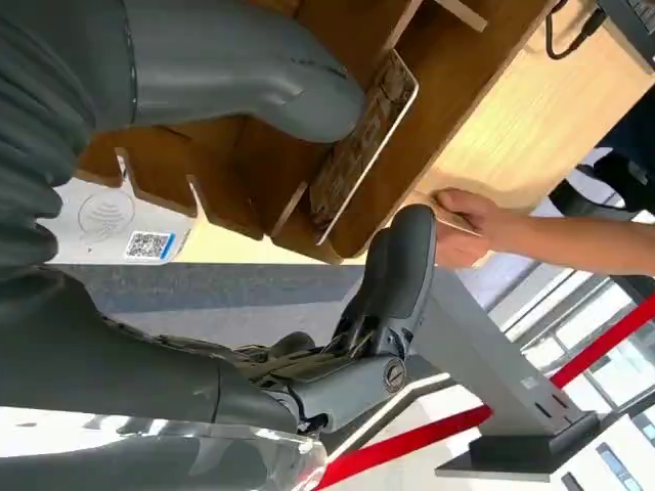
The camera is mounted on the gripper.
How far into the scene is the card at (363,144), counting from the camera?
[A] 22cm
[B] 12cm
B

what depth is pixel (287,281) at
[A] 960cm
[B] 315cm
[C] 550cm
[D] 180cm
D

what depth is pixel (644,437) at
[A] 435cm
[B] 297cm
B

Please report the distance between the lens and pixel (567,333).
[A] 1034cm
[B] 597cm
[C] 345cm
C

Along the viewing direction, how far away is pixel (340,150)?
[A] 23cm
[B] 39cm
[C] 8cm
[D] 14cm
D

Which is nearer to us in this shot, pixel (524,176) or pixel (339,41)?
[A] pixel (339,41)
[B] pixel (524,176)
A

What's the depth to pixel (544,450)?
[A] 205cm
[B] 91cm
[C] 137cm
B

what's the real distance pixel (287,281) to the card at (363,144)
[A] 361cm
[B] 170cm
B

